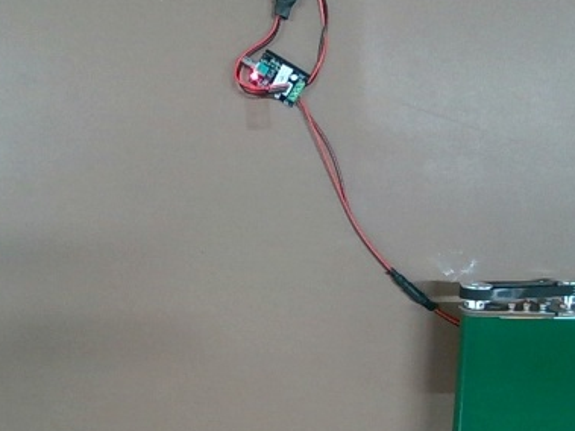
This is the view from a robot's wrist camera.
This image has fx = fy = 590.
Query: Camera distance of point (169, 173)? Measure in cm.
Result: 57.1
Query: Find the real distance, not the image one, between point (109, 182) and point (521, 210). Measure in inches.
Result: 16.0
